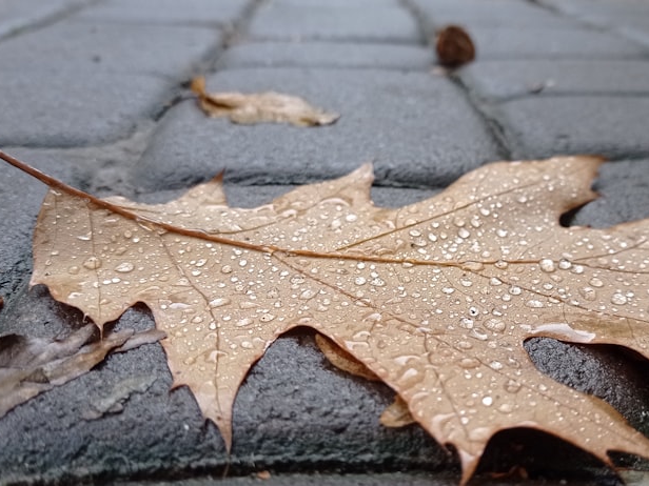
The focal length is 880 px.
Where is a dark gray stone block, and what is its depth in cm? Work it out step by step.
Pixel: (364, 132)
Edge pixels: (149, 144), (484, 125)
Size in pixels = √((484 − 149)² + (144 − 125)²) = 336 px
Actual size ≈ 9.7 cm
Distance = focal length × actual size ÷ size in pixels = 880 × 9.7 ÷ 336 = 25.4 cm
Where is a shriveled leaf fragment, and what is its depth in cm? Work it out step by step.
Pixel: (259, 107)
Edge pixels: (190, 88), (337, 119)
Size in pixels = √((337 − 190)² + (119 − 88)²) = 150 px
Actual size ≈ 4.7 cm
Distance = focal length × actual size ÷ size in pixels = 880 × 4.7 ÷ 150 = 27.6 cm
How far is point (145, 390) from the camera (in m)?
0.154
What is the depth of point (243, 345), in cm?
15.9
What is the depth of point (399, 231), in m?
0.188
